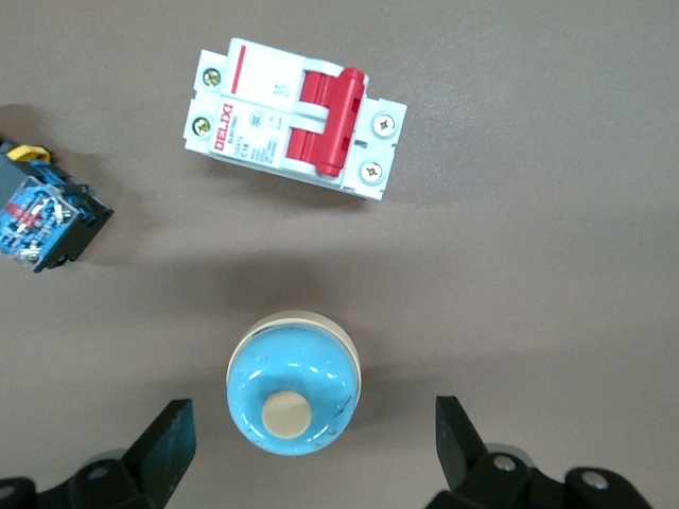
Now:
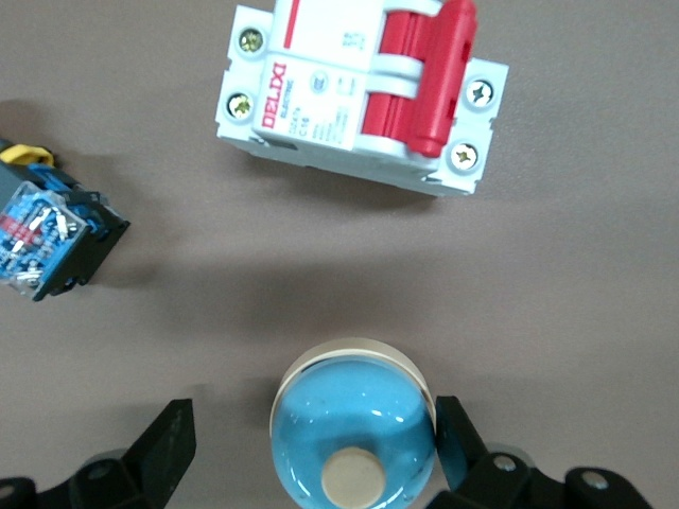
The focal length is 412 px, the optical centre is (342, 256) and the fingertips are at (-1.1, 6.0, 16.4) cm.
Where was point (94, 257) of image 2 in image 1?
[84, 238]
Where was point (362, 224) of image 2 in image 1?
[305, 218]
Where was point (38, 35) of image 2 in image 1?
[38, 51]
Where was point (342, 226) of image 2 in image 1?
[289, 219]
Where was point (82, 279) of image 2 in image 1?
[72, 256]
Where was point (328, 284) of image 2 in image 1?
[277, 267]
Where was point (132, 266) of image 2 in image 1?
[114, 247]
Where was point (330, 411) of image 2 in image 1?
[272, 364]
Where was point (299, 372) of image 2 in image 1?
[251, 336]
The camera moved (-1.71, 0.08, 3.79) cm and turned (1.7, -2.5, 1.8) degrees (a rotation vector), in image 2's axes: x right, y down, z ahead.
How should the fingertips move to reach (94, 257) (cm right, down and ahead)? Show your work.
In image 1: (84, 238)
Lens distortion: small, but the point shifts too little to triangulate reliably
Depth by eye ≈ 15.0 cm
Right of the camera = (x - centre x) × depth / focal length = (94 - 342) × 15.0 / 412 = -9.0 cm
Down from the camera = (y - centre y) × depth / focal length = (257 - 256) × 15.0 / 412 = 0.0 cm
From the fingertips = (right, down, depth) - fingertips = (-9.0, 0.0, 15.0) - (-1.1, 6.0, 16.4) = (-7.9, -6.0, -1.4) cm
If I closed now, would that point be between the fingertips? no
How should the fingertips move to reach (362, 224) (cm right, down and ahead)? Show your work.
In image 1: (305, 218)
Lens distortion: small
Corrected for the turn = (305, 218) rotated by (-1.7, 2.5, -1.8) degrees = (322, 231)
Disparity in x = 322 - 362 = -40 px
Pixels from centre = 322 - 342 = -20 px
Depth = (focal length × move right - pixels from centre × move ahead) / disparity = (412 × (-1.71) - (-20) × 3.79) / (-40) = (-704.52 - (-75.8)) / (-40) = -628.72 / (-40) = 15.7 cm
Right of the camera = (x - centre x) × depth / focal length = (362 - 342) × 15.7 / 412 = 0.8 cm
Down from the camera = (y - centre y) × depth / focal length = (224 - 256) × 15.7 / 412 = -1.2 cm
From the fingertips = (right, down, depth) - fingertips = (0.8, -1.2, 15.7) - (-1.1, 6.0, 16.4) = (1.9, -7.2, -0.7) cm
If I closed now, would that point be between the fingertips? no
